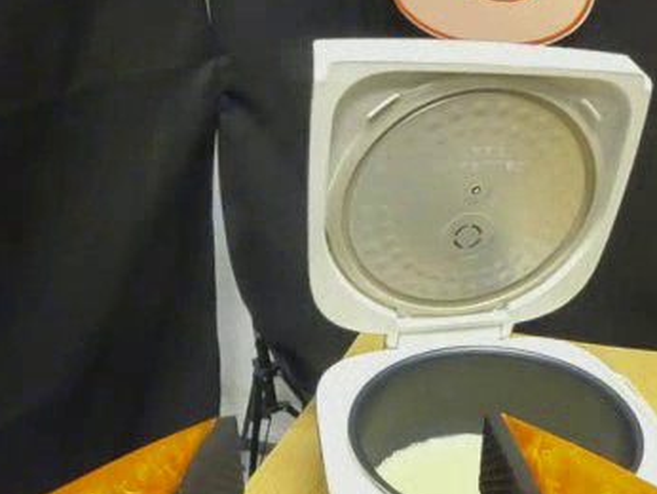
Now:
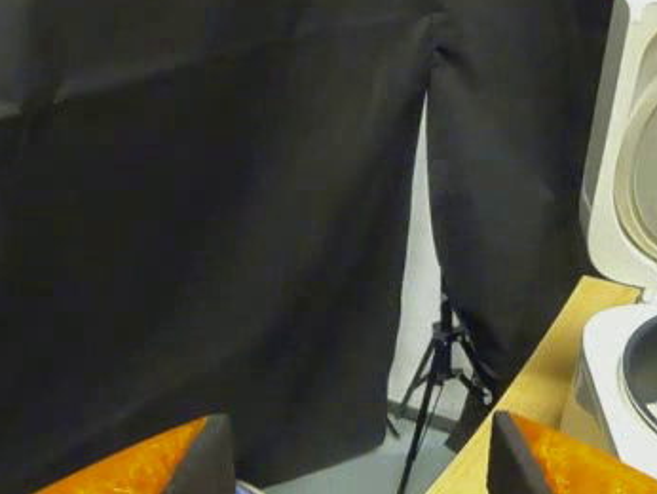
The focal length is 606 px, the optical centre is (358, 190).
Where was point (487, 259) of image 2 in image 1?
[288, 298]
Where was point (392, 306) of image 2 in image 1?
[210, 346]
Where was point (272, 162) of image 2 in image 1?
[48, 218]
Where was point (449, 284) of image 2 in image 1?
[259, 322]
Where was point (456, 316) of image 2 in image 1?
[272, 352]
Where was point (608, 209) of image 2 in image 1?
[327, 264]
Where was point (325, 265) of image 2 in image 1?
[121, 313]
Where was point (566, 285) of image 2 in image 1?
hidden
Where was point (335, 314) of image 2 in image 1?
[141, 359]
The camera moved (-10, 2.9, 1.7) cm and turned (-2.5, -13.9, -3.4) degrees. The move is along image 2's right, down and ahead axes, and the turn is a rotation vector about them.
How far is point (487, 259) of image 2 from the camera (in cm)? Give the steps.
Match in image 1: (288, 298)
Lens distortion: too large to triangulate
Estimated depth ≈ 108.4 cm
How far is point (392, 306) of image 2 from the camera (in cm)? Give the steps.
Match in image 1: (210, 346)
Lens distortion: too large to triangulate
Estimated depth ≈ 115.3 cm
